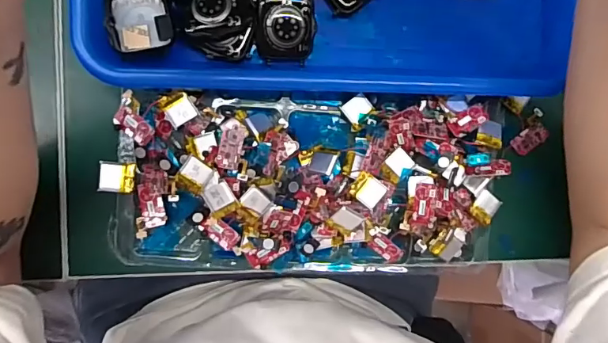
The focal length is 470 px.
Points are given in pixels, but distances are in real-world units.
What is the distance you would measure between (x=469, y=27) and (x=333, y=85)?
108mm

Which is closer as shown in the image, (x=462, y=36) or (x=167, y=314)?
(x=462, y=36)

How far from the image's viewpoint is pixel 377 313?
49.6 cm

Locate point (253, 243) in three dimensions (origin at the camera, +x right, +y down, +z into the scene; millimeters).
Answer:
(-34, 49, 321)

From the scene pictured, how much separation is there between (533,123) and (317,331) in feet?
0.72

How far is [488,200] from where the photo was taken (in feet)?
1.09

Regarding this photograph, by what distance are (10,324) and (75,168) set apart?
12.1 cm

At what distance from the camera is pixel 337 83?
32.3 centimetres

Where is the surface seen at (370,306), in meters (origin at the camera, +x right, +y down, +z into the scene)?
(0.071, 0.145, 0.500)

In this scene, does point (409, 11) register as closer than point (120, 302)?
Yes

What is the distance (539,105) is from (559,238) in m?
0.10

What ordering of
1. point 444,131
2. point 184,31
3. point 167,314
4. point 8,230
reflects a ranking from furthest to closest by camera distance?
point 167,314
point 444,131
point 184,31
point 8,230

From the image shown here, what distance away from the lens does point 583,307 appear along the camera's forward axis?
10.85 inches

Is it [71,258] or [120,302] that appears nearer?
[71,258]

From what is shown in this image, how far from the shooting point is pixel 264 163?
31.3 cm

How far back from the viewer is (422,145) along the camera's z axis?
1.077ft

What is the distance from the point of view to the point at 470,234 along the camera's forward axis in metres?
0.34

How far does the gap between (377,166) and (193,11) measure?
15.4 centimetres

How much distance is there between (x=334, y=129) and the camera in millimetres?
334

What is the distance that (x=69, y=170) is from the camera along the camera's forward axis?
32.4cm

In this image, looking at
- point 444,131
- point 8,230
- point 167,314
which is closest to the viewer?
point 8,230

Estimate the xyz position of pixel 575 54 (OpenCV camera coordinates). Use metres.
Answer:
(0.149, -0.064, 0.257)

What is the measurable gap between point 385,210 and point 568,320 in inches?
5.17
